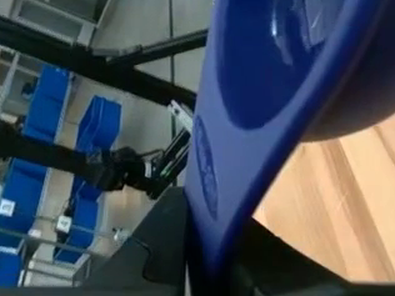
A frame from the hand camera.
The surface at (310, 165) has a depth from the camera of 0.51 m.
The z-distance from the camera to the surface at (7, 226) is 3.31 m.
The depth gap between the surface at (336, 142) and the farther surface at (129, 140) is 3.37 m.
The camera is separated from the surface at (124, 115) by 4.21 m.
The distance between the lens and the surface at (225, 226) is 0.07 m.
